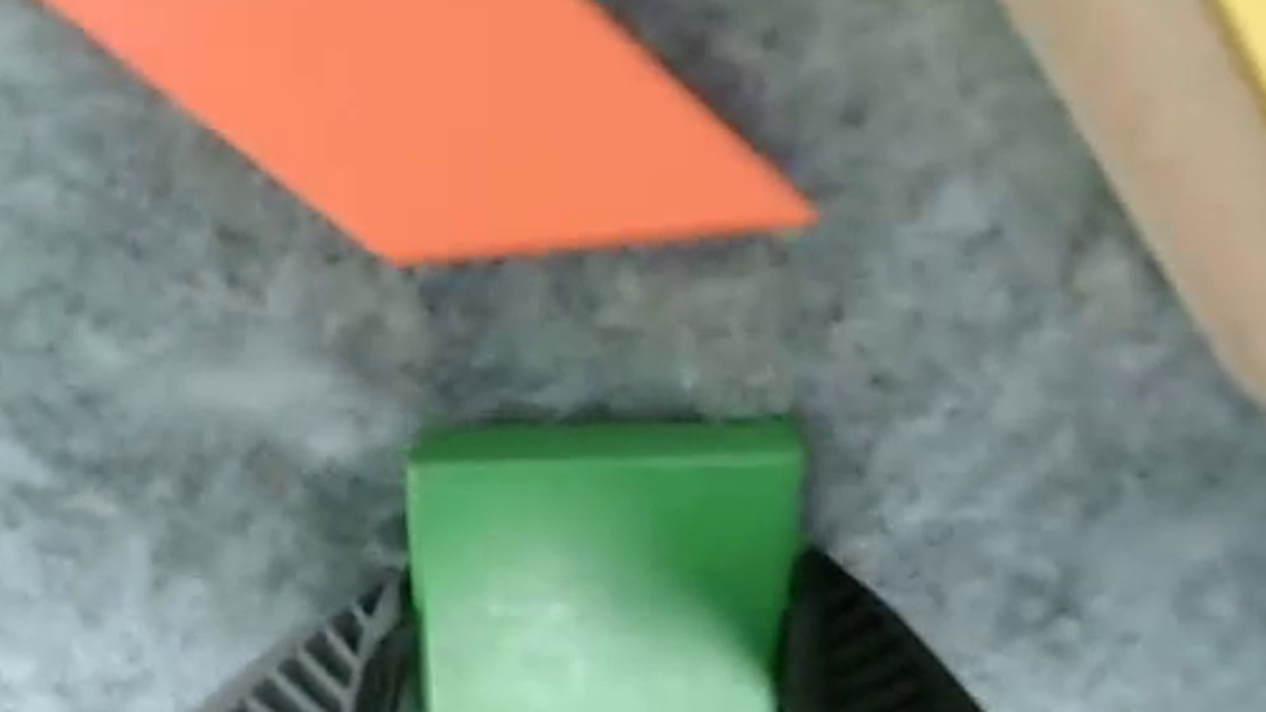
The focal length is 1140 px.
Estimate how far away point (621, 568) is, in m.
0.109
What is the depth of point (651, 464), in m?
0.104
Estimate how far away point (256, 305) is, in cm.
10.1
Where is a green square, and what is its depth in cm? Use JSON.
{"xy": [601, 566], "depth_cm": 10.9}
